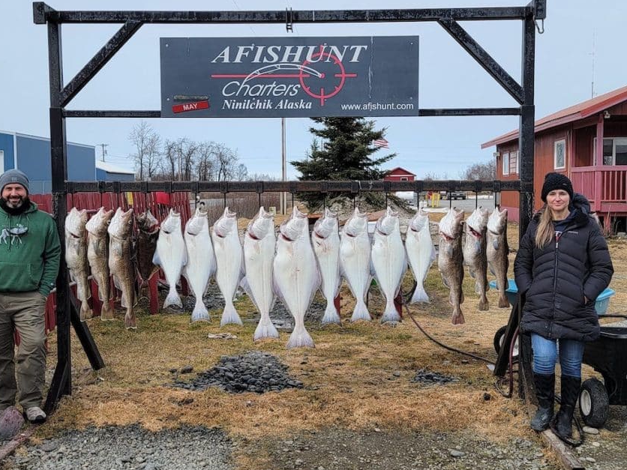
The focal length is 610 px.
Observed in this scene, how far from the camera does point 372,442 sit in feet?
15.3

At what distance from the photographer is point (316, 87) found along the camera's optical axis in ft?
17.1

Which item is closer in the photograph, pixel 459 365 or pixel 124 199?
pixel 459 365

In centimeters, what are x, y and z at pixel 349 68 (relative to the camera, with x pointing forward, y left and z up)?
(525, -31, 143)

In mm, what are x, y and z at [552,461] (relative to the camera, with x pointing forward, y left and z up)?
(4291, -1669, -1582)

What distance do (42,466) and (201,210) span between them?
2.18m

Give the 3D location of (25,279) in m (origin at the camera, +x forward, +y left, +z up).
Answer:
(4.80, 2.25, -0.35)

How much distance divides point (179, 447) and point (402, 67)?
141 inches

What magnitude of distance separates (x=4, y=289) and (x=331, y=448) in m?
2.79

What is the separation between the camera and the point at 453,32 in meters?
5.17

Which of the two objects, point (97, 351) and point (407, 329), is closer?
point (97, 351)

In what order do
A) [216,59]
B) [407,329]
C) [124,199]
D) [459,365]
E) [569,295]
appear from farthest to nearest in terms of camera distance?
1. [124,199]
2. [407,329]
3. [459,365]
4. [216,59]
5. [569,295]

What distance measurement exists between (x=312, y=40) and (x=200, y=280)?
2.23 m

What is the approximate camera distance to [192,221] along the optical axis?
4.85 m

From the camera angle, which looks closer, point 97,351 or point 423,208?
point 423,208

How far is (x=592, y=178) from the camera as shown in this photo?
767 inches

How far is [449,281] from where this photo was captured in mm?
5086

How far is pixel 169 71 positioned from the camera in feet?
17.2

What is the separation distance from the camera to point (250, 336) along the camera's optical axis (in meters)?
8.24

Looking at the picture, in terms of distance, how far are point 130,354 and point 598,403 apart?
5.03 meters

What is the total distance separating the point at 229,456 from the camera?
4.43 m

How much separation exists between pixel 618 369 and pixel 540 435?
776 millimetres

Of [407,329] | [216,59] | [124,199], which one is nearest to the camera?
[216,59]
